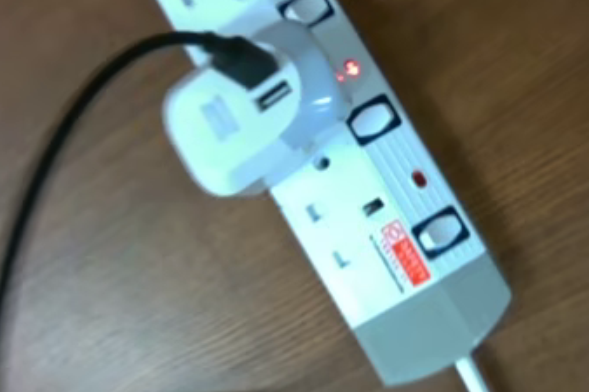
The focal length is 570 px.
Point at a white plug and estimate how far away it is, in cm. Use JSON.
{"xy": [243, 131], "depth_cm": 20.8}
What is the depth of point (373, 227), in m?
0.23
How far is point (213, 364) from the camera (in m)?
0.28
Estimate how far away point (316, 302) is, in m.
0.27
